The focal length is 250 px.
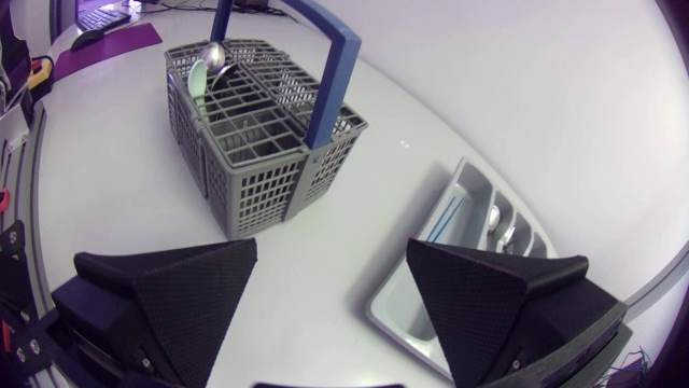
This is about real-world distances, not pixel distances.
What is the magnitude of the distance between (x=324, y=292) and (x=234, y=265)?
0.18 m

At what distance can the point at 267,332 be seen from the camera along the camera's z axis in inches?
7.39

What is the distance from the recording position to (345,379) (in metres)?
0.18

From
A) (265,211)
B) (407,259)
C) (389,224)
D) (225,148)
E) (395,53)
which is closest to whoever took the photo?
(407,259)

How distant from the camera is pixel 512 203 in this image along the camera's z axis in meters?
0.39

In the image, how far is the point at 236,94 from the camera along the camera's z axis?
196 millimetres

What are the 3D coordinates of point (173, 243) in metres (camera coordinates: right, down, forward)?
(-0.163, 0.062, 0.205)

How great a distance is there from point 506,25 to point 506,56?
8.7 centimetres

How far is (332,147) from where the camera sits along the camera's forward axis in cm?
19.9

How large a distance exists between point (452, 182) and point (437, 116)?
373 millimetres

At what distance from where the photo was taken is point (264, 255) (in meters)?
0.24

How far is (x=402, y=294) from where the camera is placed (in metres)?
0.26

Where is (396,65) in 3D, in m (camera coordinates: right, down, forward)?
(0.191, -0.359, 0.678)

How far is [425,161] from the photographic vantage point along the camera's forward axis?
0.46 metres

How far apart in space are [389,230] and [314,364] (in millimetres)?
195

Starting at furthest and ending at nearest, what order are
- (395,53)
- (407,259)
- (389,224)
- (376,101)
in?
(395,53) > (376,101) > (389,224) > (407,259)

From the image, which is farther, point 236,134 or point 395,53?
point 395,53

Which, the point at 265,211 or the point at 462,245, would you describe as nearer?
the point at 265,211

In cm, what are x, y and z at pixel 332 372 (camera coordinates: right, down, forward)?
(-0.2, 17.9, 18.0)

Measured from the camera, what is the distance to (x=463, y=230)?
0.37m

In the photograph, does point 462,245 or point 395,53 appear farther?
point 395,53

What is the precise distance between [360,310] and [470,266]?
20.8 cm

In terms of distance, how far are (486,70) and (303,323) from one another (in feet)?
2.23
